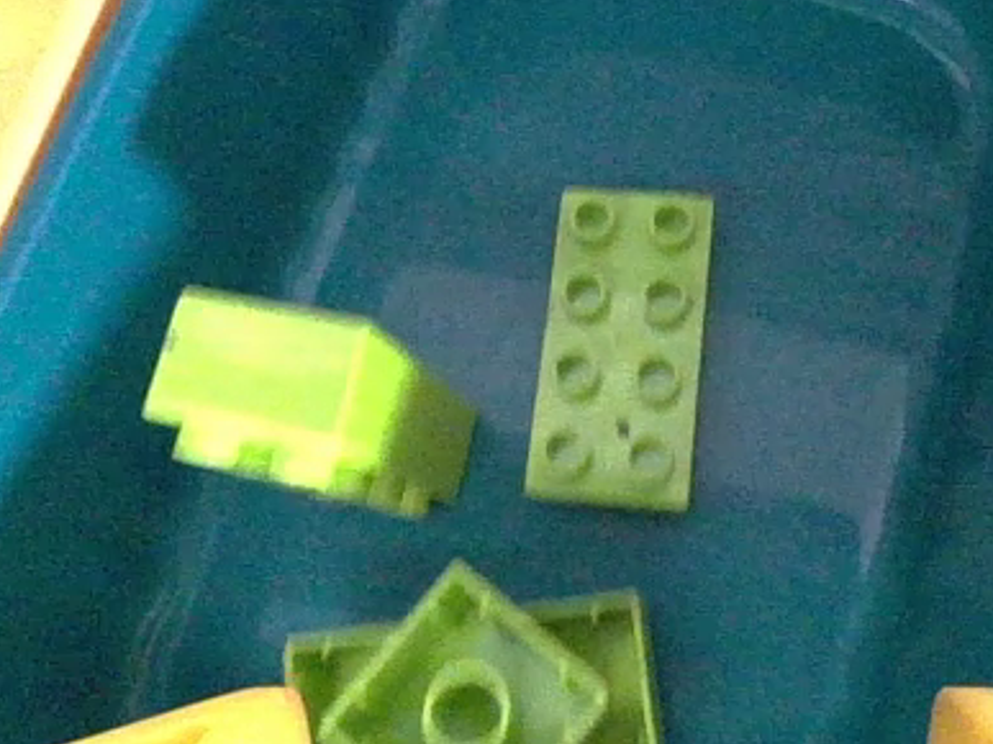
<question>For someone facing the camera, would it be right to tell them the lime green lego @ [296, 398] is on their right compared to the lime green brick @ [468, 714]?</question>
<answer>Yes</answer>
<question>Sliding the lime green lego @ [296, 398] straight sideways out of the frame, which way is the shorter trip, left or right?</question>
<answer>Left</answer>
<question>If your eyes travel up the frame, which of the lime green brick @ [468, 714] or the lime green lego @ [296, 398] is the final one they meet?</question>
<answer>The lime green lego</answer>
